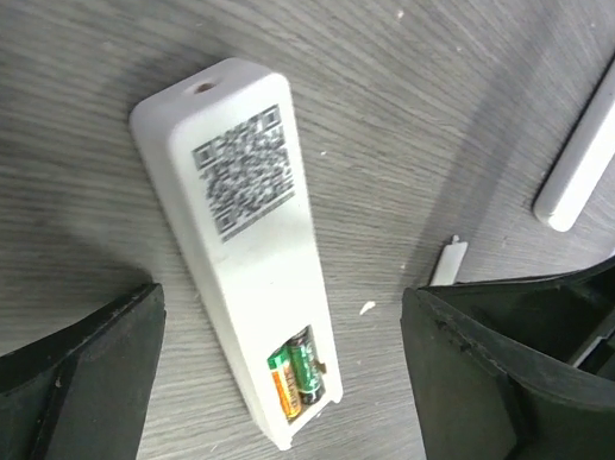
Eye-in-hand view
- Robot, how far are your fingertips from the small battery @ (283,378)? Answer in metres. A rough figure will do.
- 0.05 m.
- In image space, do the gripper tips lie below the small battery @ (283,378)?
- No.
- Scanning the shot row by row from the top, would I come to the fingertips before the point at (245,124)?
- No.
